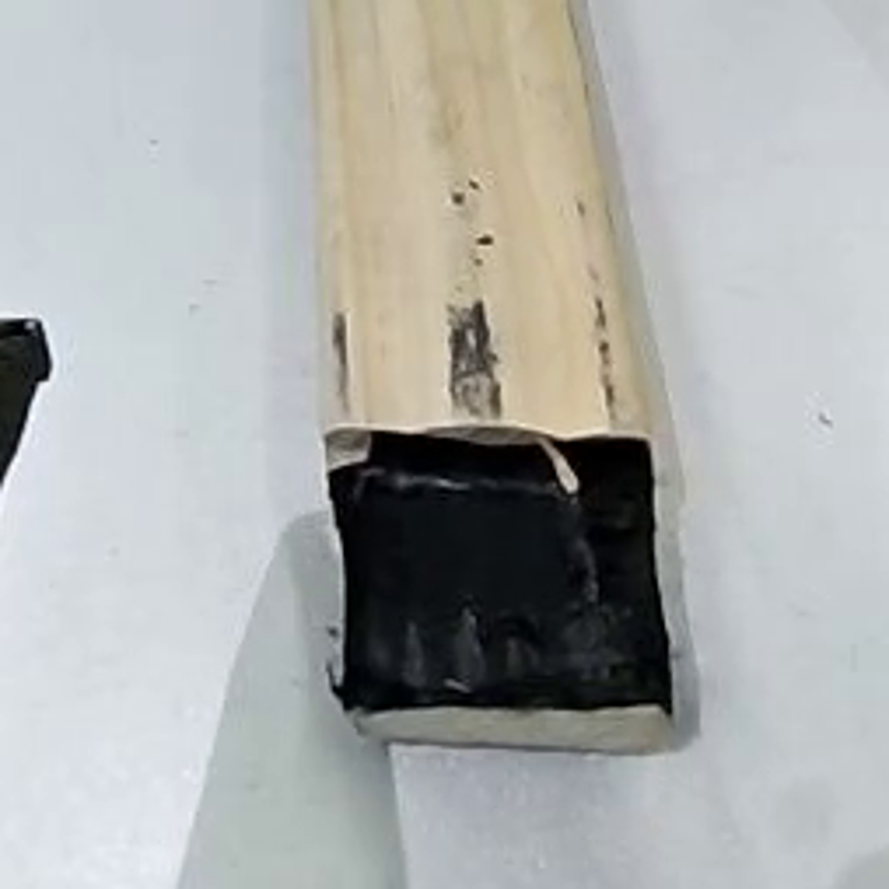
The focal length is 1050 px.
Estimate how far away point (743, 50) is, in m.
0.168
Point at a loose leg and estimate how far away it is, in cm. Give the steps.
Position in the image: (446, 75)
Opposite edges: (317, 125), (600, 113)
Apparent span = √((600 − 317)² + (125 − 113)²) = 283 px
Physical span ≈ 3.5 cm
Depth = focal length × physical span / apparent span = 1050 × 3.5 / 283 = 13.0 cm
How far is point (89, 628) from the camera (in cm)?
12.7
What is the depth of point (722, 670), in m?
0.121
